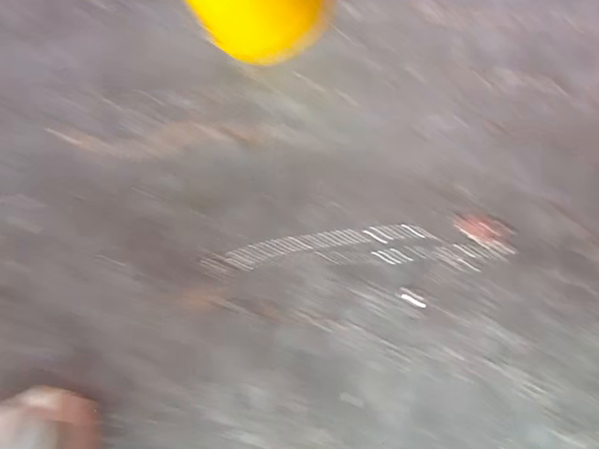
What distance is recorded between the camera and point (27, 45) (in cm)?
51.9

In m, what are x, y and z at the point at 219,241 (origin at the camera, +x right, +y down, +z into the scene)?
(-0.045, 0.008, 0.372)

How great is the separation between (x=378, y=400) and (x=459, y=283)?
0.219 feet

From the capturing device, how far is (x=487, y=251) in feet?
1.002

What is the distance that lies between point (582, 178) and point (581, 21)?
9.3 centimetres

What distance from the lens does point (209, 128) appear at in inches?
16.07

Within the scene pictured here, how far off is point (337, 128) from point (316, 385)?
0.461 feet

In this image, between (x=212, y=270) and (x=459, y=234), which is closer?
(x=459, y=234)

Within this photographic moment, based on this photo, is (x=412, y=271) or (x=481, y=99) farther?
(x=481, y=99)

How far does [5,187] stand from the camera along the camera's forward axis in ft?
1.510

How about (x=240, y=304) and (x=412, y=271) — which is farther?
(x=240, y=304)

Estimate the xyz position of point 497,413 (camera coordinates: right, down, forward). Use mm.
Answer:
(91, 79, 277)

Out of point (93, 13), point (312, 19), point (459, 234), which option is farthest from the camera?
point (93, 13)

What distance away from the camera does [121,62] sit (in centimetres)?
46.7

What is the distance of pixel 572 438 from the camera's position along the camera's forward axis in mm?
261

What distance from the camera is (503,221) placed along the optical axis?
1.009 feet

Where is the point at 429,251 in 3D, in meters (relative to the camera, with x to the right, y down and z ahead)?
(0.069, 0.012, 0.318)

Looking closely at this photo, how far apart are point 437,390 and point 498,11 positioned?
21.0cm

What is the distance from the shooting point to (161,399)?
0.348 meters

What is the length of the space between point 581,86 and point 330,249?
0.522 ft

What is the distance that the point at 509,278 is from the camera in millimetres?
296

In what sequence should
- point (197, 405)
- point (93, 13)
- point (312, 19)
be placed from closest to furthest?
point (197, 405) < point (312, 19) < point (93, 13)

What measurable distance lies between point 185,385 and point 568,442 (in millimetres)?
196
